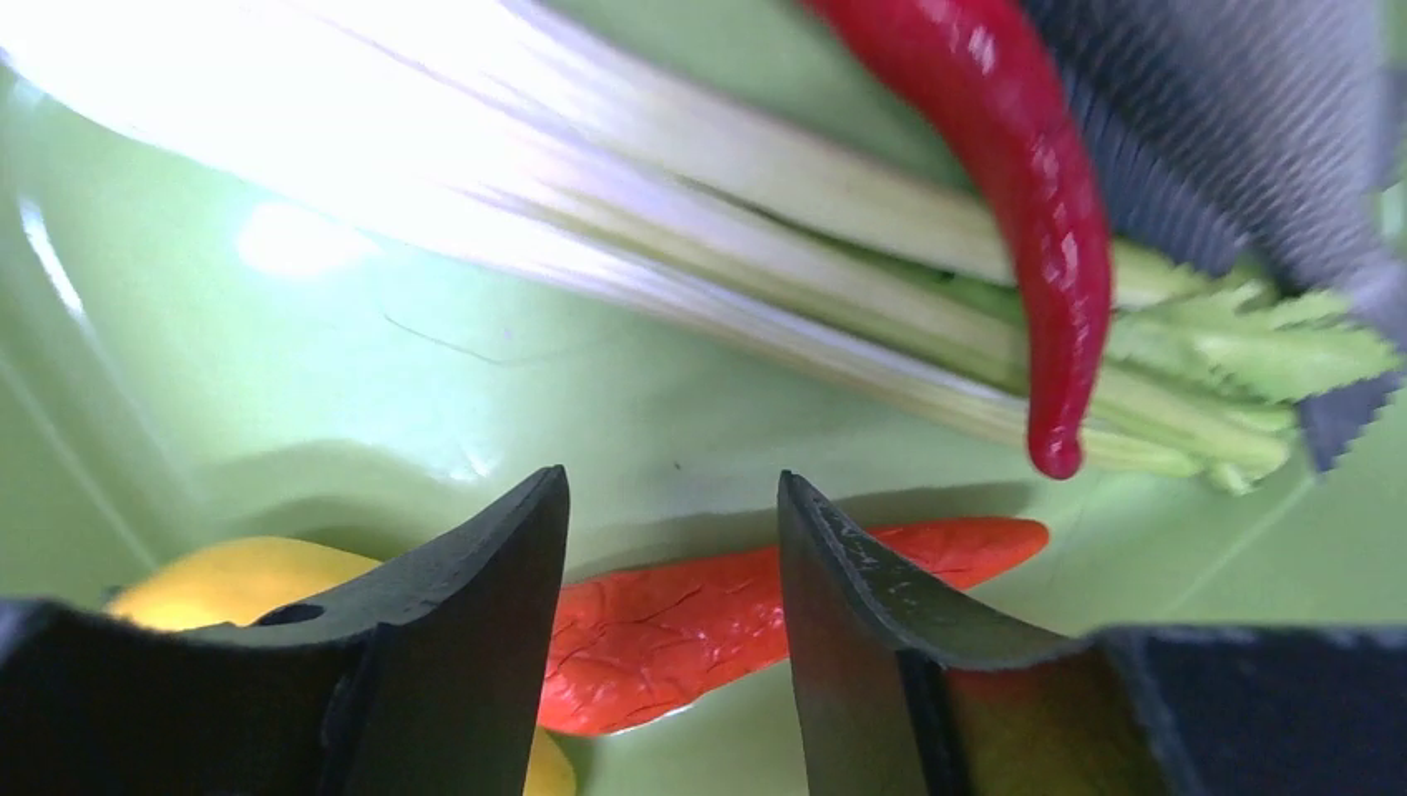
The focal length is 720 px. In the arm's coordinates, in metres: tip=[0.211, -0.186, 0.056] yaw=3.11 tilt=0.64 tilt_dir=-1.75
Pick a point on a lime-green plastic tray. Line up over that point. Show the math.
Lime-green plastic tray: at (281, 377)
Spot straight below the gripper: (660, 424)
Offset right in the picture ≈ -0.097 m
Offset up in the picture ≈ 0.014 m
Picture right, in the arm's axes = (cos(yaw), sin(yaw)) = (cos(3.11), sin(3.11)) = (-1.000, 0.032)
Picture up, in the arm's axes = (-sin(yaw), cos(yaw)) = (-0.032, -1.000)
Move = offset right × picture right + offset up × picture up = -0.097 × (-1.000, 0.032) + 0.014 × (-0.032, -1.000) = (0.097, -0.017) m
Goal = tip + move = (0.211, -0.186) + (0.097, -0.017) = (0.308, -0.203) m
Length of the move = √(0.097² + (-0.017)²) = 0.098 m
Lined up before moving (within 0.02 m)? 0.098 ≥ 0.02, so no
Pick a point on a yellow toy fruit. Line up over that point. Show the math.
Yellow toy fruit: at (246, 576)
Spot straight below the gripper: (660, 424)
Offset right in the picture ≈ -0.096 m
Offset up in the picture ≈ -0.025 m
Picture right, in the arm's axes = (cos(yaw), sin(yaw)) = (cos(3.11), sin(3.11)) = (-1.000, 0.032)
Picture up, in the arm's axes = (-sin(yaw), cos(yaw)) = (-0.032, -1.000)
Move = offset right × picture right + offset up × picture up = -0.096 × (-1.000, 0.032) + (-0.025) × (-0.032, -1.000) = (0.097, 0.022) m
Goal = tip + move = (0.211, -0.186) + (0.097, 0.022) = (0.308, -0.164) m
Length of the move = √(0.097² + 0.022²) = 0.099 m
Lined up before moving (within 0.02 m)? 0.099 ≥ 0.02, so no
